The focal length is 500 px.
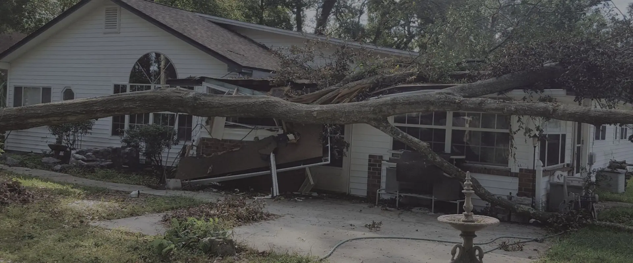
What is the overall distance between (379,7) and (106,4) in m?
13.2

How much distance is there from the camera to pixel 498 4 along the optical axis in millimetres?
12344

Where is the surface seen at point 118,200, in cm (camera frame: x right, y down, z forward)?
(-356, 124, 895)

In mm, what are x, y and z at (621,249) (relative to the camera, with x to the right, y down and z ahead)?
(4055, 1568, 6625)

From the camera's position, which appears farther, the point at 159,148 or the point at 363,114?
the point at 159,148

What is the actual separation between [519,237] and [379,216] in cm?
239

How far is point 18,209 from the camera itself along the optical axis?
746 cm

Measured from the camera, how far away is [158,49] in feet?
46.4

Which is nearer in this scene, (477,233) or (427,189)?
(477,233)

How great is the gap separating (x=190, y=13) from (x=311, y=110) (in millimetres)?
10595

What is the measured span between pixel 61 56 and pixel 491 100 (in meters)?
13.5

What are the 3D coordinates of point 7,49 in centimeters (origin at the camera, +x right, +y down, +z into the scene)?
(-984, -261, 1589)

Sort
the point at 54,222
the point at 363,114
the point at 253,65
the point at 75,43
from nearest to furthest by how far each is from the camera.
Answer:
the point at 54,222, the point at 363,114, the point at 253,65, the point at 75,43

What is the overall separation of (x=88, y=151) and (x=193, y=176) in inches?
202

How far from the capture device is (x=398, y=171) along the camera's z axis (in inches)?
367

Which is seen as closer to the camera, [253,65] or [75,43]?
[253,65]

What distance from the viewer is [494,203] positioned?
27.5ft

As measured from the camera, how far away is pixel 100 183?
36.8ft

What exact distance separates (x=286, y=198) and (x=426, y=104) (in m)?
3.91

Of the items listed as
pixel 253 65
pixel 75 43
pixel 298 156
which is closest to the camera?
pixel 298 156

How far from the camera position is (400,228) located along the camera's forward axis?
7.76m

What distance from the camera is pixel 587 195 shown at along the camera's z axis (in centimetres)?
920

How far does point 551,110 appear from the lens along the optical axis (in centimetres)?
709
